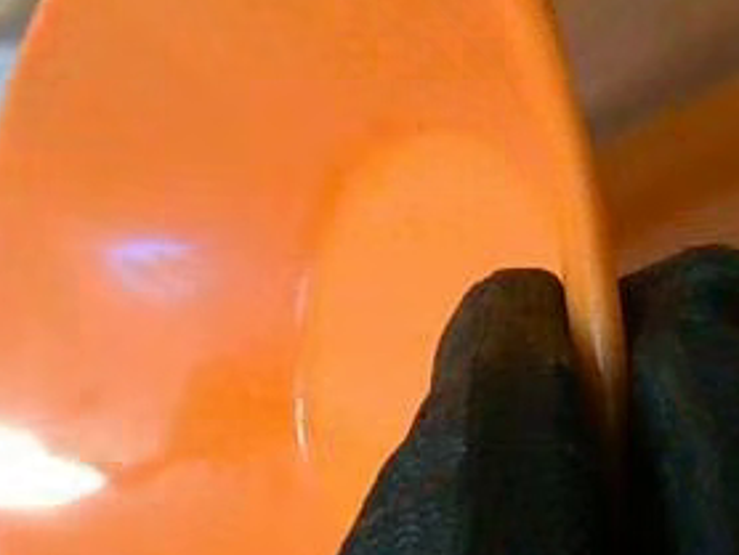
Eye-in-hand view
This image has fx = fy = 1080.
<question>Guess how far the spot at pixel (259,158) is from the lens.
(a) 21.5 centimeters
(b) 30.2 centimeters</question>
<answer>(a) 21.5 centimeters</answer>
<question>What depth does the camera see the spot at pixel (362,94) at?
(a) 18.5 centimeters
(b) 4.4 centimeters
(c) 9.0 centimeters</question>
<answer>(a) 18.5 centimeters</answer>
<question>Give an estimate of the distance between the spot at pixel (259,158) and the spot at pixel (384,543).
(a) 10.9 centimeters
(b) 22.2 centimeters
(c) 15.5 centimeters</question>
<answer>(c) 15.5 centimeters</answer>
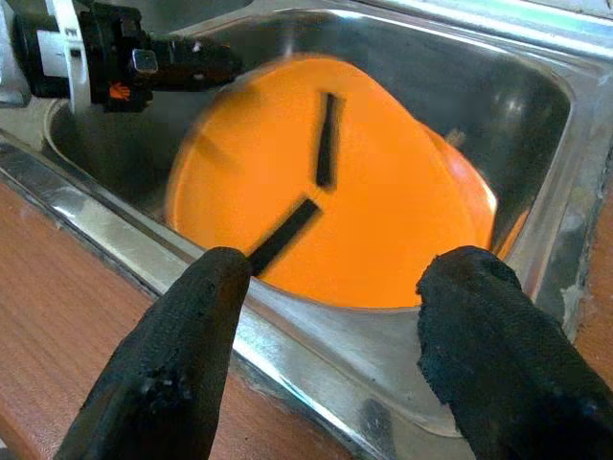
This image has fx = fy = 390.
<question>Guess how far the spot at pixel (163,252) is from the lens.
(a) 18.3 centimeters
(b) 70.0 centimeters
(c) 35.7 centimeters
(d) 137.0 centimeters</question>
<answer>(a) 18.3 centimeters</answer>
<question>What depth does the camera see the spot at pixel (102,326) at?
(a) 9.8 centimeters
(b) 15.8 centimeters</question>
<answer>(b) 15.8 centimeters</answer>
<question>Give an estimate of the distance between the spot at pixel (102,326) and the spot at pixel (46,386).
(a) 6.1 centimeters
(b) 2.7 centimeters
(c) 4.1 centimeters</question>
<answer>(b) 2.7 centimeters</answer>
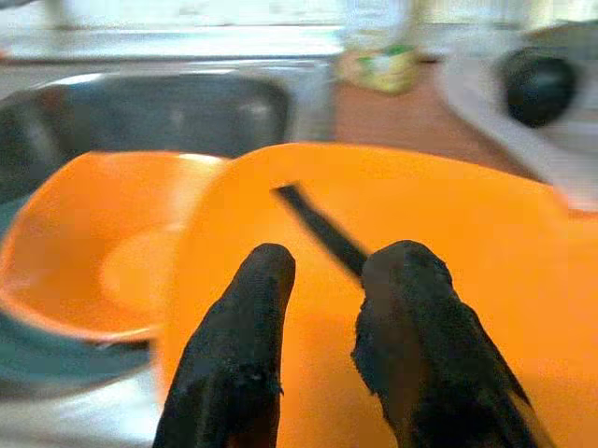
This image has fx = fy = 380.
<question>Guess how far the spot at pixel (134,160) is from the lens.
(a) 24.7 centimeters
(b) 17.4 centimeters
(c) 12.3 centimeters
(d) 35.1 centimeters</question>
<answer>(d) 35.1 centimeters</answer>
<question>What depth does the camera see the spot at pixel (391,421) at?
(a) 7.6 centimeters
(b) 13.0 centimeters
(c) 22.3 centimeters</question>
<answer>(a) 7.6 centimeters</answer>
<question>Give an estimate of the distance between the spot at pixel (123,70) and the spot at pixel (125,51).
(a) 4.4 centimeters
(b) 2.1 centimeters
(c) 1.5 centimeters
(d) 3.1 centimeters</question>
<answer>(a) 4.4 centimeters</answer>
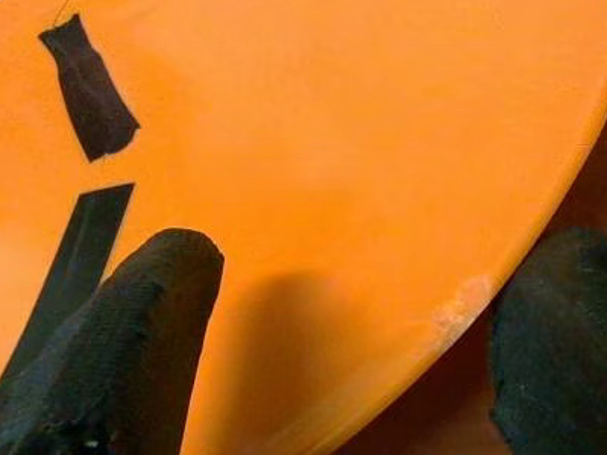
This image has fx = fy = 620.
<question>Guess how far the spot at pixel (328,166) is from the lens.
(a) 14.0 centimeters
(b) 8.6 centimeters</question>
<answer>(a) 14.0 centimeters</answer>
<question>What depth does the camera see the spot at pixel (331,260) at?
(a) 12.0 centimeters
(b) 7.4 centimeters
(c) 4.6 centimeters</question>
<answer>(a) 12.0 centimeters</answer>
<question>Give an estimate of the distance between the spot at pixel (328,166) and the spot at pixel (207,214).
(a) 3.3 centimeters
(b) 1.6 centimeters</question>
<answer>(a) 3.3 centimeters</answer>
